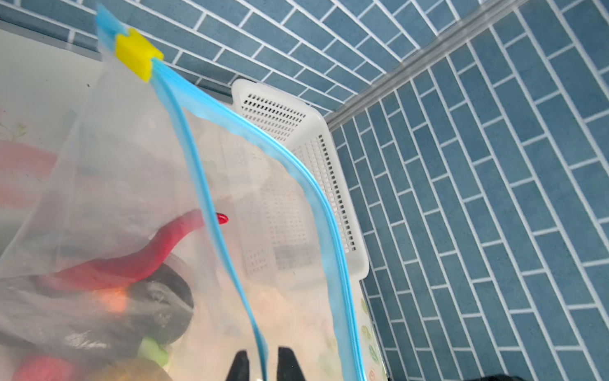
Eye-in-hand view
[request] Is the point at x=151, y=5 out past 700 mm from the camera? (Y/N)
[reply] N
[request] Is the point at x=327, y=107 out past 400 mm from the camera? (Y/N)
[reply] Y
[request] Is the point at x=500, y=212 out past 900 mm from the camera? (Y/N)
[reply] N
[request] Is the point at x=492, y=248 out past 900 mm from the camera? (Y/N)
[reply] N
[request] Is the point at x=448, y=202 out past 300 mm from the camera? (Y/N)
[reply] Y
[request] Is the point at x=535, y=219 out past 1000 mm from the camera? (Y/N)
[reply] N
